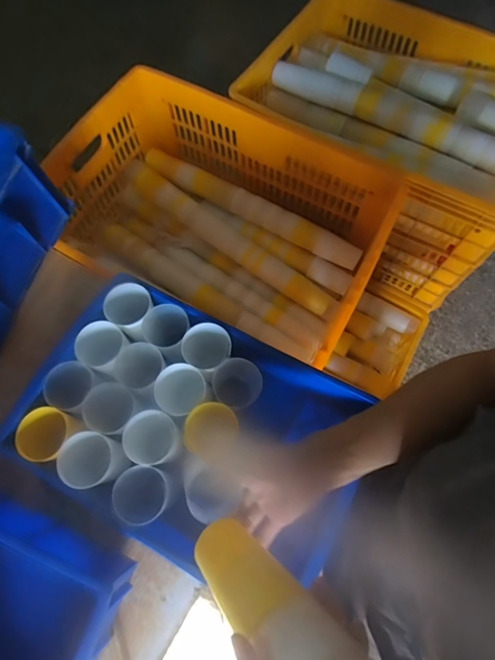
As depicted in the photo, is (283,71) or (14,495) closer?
(14,495)

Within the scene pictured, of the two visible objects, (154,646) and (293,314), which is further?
(293,314)

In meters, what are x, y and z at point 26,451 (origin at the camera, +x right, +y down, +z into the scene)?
(-0.264, 0.145, 0.458)

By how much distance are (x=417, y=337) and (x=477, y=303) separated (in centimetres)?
56.3

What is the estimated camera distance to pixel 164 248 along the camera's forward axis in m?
0.92

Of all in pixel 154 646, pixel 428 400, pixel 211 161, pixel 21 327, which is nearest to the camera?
pixel 428 400

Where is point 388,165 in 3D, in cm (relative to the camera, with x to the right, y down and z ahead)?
(26.5, -31.1, 72.0)

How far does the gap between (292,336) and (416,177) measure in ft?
1.29

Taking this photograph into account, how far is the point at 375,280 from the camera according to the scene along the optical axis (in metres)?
1.05

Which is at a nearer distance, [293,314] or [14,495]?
[14,495]

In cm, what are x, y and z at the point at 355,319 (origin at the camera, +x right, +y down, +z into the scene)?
(29.9, -3.0, 106.2)

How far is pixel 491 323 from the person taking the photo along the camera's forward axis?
1.38 meters

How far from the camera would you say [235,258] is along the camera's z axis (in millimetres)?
922

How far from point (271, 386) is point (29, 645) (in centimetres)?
51.7

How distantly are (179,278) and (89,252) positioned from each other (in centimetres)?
20.1

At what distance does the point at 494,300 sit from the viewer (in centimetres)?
140.9

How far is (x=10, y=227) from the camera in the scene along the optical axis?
559 mm

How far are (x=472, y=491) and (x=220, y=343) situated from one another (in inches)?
12.58

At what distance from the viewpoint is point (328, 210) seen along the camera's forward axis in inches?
35.13

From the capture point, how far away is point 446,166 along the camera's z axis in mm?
804

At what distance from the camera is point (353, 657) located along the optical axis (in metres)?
0.24

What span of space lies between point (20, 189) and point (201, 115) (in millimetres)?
449

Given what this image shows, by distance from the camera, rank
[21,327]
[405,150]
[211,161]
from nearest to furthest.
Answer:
[21,327]
[405,150]
[211,161]
